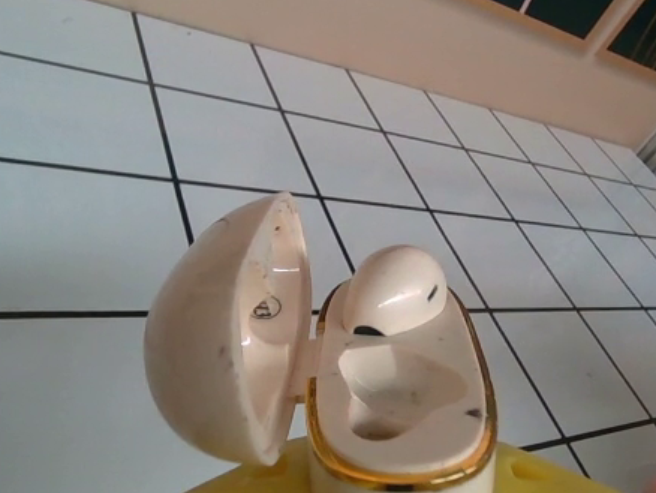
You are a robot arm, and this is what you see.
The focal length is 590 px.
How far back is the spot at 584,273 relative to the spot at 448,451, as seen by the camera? 43.8 cm.
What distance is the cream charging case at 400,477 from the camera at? 6.2 cm.
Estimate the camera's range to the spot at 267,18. 52.5 cm.
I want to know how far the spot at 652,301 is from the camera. 52.3 cm.
